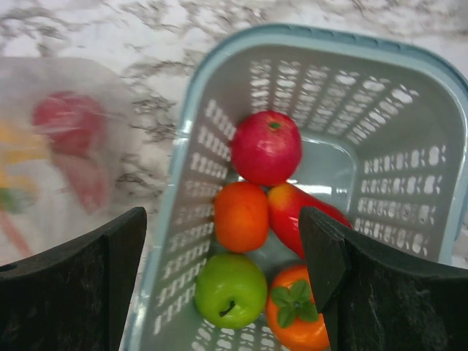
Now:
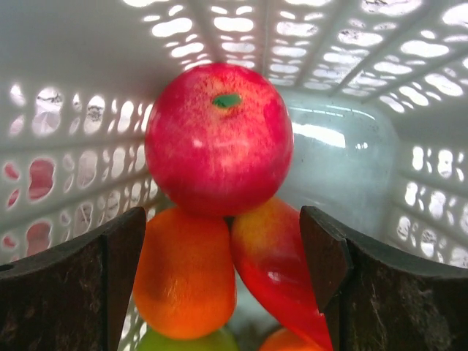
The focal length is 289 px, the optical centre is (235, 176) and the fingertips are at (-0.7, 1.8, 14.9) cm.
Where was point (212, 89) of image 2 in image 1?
[269, 120]
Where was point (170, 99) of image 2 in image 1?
[249, 123]
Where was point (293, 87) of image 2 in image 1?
[303, 128]
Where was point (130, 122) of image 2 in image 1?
[228, 133]
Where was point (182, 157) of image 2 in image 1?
[252, 147]
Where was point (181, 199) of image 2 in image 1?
[247, 170]
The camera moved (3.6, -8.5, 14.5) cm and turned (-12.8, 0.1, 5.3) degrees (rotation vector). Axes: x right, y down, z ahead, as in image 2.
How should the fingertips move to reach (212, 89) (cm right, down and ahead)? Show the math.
In image 1: (269, 120)
Lens distortion: small
Corrected for the turn = (269, 120) rotated by (12.8, -0.1, -5.3) degrees = (262, 46)
Shift in x = 262 - 212 = 50 px
Pixels from centre = 262 - 235 = 27 px
Depth = (focal length · move right - pixels from centre · move ahead) / shift = (289 · 3.6 - 27 · 14.5) / 50 = (1040.4 - 391.5) / 50 = 648.9 / 50 = 13.0 cm
Right of the camera = (x - centre x) · depth / focal length = (212 - 235) · 13.0 / 289 = -1.0 cm
Down from the camera = (y - centre y) · depth / focal length = (89 - 176) · 13.0 / 289 = -3.9 cm
Offset = (right, down, depth) - fingertips = (-1.0, -3.9, 13.0) - (-0.7, 1.8, 14.9) = (-0.3, -5.7, -1.9) cm
Is that point where the fingertips would close? no
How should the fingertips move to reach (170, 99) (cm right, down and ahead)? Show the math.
In image 1: (249, 123)
Lens distortion: small
Corrected for the turn = (249, 123) rotated by (12.8, -0.1, -5.3) degrees = (241, 51)
Shift in x = 241 - 170 = 71 px
Pixels from centre = 241 - 235 = 6 px
Depth = (focal length · move right - pixels from centre · move ahead) / shift = (289 · 3.6 - 6 · 14.5) / 71 = (1040.4 - 87) / 71 = 953.4 / 71 = 13.4 cm
Right of the camera = (x - centre x) · depth / focal length = (170 - 235) · 13.4 / 289 = -3.0 cm
Down from the camera = (y - centre y) · depth / focal length = (99 - 176) · 13.4 / 289 = -3.6 cm
Offset = (right, down, depth) - fingertips = (-3.0, -3.6, 13.4) - (-0.7, 1.8, 14.9) = (-2.3, -5.4, -1.5) cm
Is that point where the fingertips would close? no
